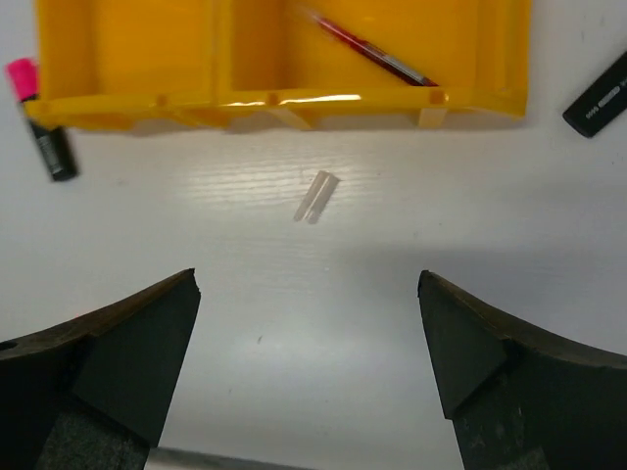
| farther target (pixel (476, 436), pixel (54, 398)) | pixel (476, 436) |
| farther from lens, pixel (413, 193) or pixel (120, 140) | pixel (120, 140) |
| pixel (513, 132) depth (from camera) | 258 mm |
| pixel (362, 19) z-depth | 271 mm |
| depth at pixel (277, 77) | 283 mm |
